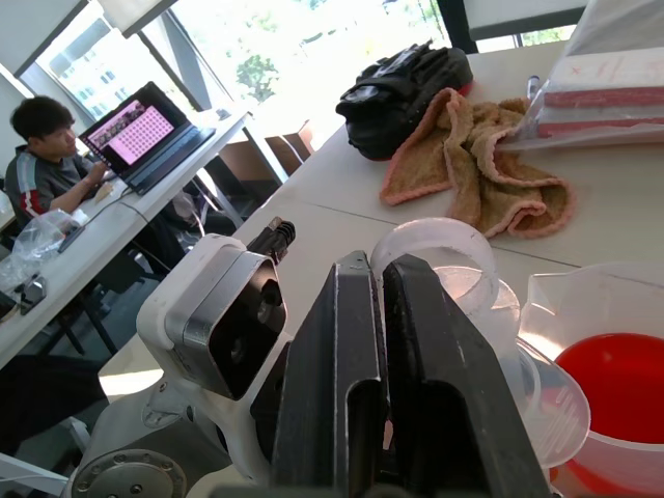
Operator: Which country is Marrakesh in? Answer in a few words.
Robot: Morocco
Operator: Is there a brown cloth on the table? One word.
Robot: Yes
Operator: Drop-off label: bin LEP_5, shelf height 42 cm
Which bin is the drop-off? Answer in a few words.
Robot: LEP_5
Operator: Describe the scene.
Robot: A black gripper reaches over a white table holding clear plastic containers, one with red contents, along with a brown cloth and a black bag-like item. Part of a white robot arm with a camera-like module is at the left. In the background, a person sits at a desk with an open laptop near large windows.
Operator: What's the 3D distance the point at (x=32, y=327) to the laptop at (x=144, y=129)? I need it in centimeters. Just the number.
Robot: 80
